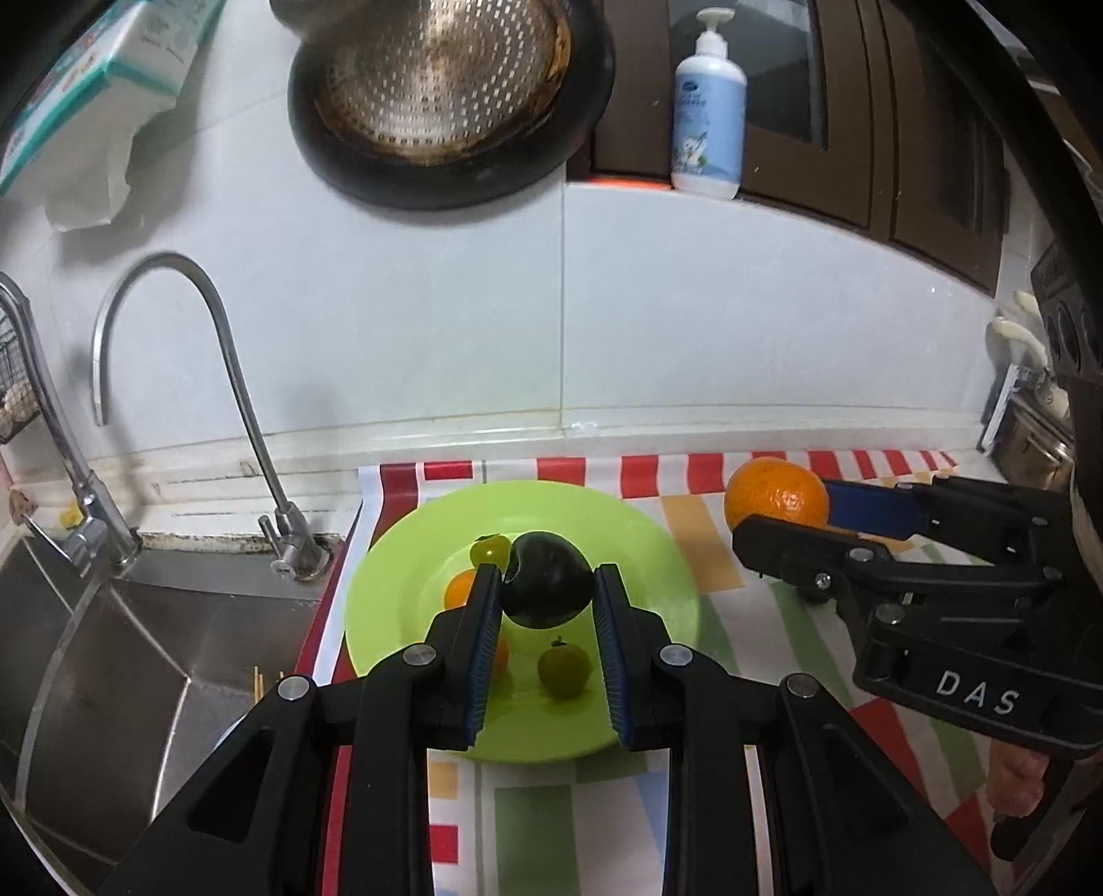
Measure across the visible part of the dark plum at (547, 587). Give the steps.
Physical span ≈ 2.8 cm
Edges: (537, 629), (561, 536)
Apparent span = sqrt((561 - 537)^2 + (629 - 536)^2) = 96 px
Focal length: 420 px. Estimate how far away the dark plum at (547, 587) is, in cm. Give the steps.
Distance = focal length * physical span / apparent span = 420 * 2.8 / 96 = 12.2 cm
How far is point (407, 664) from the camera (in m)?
0.073
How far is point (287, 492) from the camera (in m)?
0.346
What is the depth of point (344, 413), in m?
0.333
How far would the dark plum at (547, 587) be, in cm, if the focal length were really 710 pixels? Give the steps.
Distance = focal length * physical span / apparent span = 710 * 2.8 / 96 = 20.7 cm
